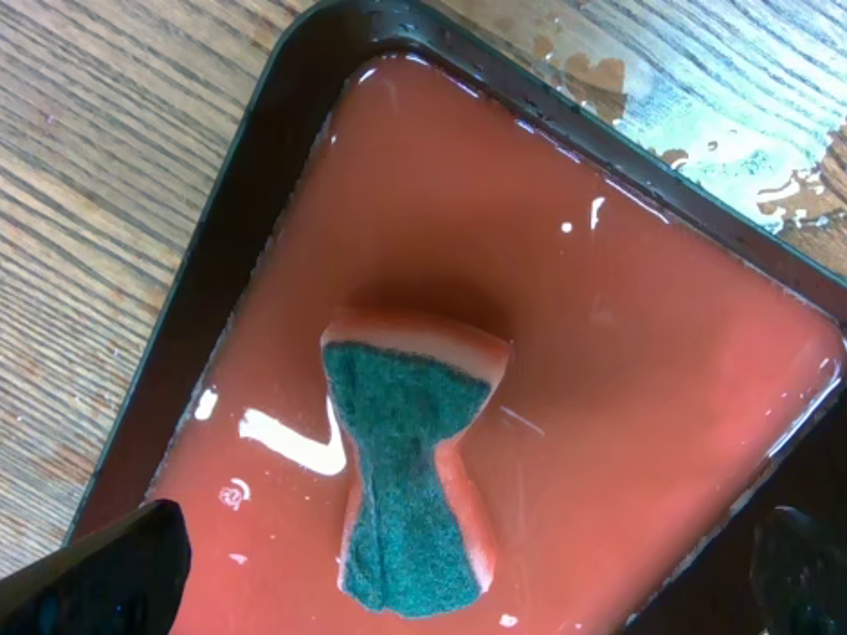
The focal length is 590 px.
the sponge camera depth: 0.159 metres
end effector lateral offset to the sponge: 0.014 metres to the left
